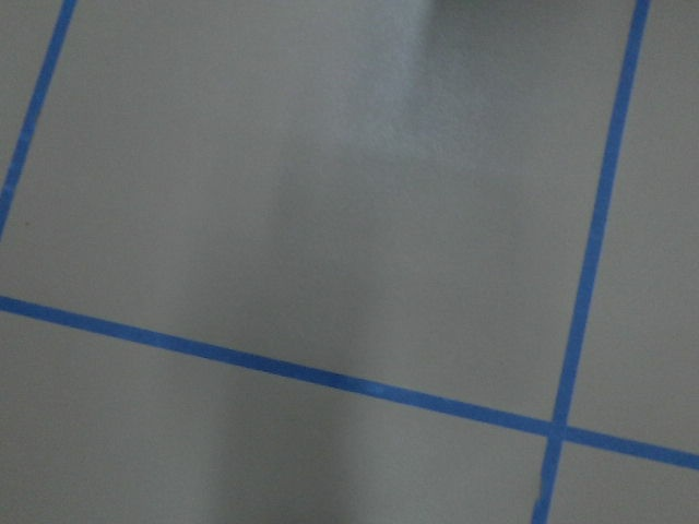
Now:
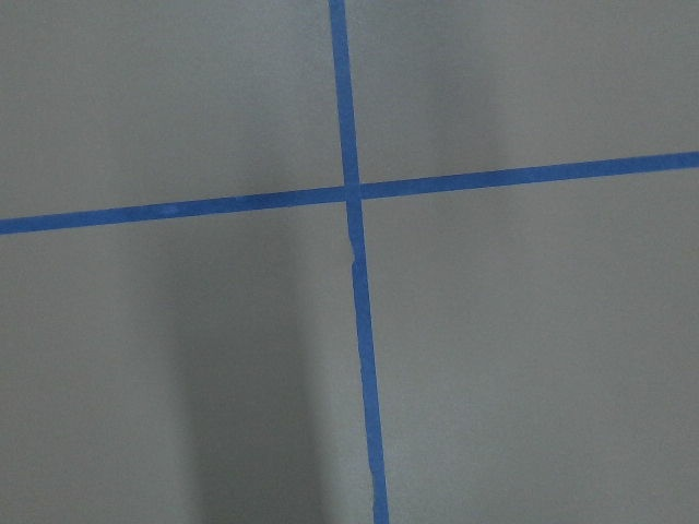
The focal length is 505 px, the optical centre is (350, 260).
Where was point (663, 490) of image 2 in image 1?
out of view
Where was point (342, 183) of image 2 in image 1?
[549, 419]
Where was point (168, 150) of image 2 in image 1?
[392, 332]
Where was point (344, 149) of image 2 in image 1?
[560, 387]
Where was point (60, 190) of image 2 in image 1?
[275, 335]
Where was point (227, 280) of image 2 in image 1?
[409, 476]
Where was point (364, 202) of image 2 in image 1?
[565, 444]
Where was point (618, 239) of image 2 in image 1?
out of view
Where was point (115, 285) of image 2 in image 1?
[297, 444]
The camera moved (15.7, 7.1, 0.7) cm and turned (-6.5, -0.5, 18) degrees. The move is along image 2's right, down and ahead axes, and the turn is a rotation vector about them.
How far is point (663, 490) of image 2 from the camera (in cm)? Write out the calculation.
Match in image 1: out of view, so can't triangulate
Depth by eye ≈ 32.3 cm
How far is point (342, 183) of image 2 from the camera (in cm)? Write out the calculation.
Match in image 1: (549, 419)
Lens distortion: small
Without the rotation = (549, 419) rotated by (6.5, 0.5, -18) degrees = (580, 291)
Disparity in x = 580 - 342 = 238 px
Pixels from centre = 580 - 350 = 230 px
Depth = (focal length * move right - pixels from centre * move ahead) / disparity = (505 * 15.7 - 230 * 0.7) / 238 = (7928.5 - 161) / 238 = 7767.5 / 238 = 32.6 cm
